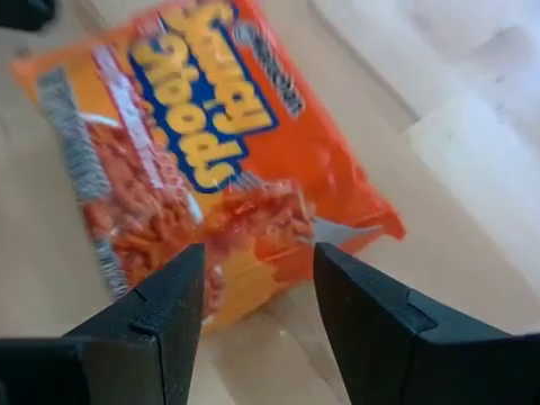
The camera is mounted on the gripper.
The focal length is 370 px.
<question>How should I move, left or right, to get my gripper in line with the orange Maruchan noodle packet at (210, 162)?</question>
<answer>left</answer>
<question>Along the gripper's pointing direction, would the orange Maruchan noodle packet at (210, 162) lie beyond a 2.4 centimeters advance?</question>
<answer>yes</answer>
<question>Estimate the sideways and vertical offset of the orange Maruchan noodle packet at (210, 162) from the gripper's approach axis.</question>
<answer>left by 1.9 centimeters / up by 2.1 centimeters</answer>
